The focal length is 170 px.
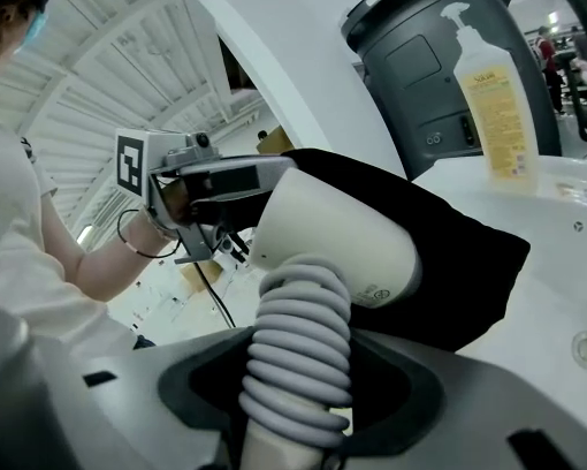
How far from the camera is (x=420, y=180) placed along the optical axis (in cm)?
36.5

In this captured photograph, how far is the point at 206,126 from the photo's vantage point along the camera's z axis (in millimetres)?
3031

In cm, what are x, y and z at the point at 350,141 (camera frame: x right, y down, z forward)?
(18.3, -30.9, 51.6)

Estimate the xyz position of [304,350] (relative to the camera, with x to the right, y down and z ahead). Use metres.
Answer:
(0.004, 0.049, 0.064)

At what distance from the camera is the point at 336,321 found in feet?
0.244

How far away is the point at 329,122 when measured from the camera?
492 mm

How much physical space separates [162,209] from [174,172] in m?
0.035

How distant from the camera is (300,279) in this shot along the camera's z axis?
0.284 feet

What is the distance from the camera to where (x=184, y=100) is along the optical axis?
79.48 inches

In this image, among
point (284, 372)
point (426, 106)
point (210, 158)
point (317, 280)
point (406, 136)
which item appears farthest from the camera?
point (406, 136)

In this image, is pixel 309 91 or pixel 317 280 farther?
pixel 309 91

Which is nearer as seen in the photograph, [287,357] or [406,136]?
[287,357]

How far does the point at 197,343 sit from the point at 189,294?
4461 mm

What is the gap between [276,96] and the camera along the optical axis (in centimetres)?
58.8

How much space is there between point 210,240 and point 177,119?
3.377 metres

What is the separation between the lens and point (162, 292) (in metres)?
3.512

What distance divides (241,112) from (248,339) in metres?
4.039

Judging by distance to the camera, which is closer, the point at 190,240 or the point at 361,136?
the point at 190,240

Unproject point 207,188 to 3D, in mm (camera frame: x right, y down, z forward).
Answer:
(-75, -41, 143)

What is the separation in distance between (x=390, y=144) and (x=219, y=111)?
3497 mm

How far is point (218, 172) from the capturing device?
0.430ft

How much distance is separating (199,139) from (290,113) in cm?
56.2

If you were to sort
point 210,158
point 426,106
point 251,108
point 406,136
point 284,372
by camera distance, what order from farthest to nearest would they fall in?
point 251,108 → point 406,136 → point 426,106 → point 210,158 → point 284,372
